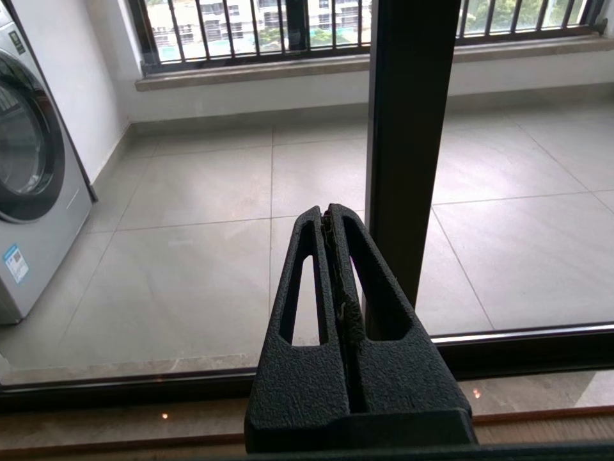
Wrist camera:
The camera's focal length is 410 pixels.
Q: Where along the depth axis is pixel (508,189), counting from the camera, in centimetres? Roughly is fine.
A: 159 cm
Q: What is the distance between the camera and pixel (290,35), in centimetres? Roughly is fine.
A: 201 cm
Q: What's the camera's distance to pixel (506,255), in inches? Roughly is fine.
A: 52 in
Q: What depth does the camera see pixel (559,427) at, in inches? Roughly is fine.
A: 33 in
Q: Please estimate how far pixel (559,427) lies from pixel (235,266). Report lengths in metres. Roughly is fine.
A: 0.95 m
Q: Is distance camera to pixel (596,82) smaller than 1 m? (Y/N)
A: N
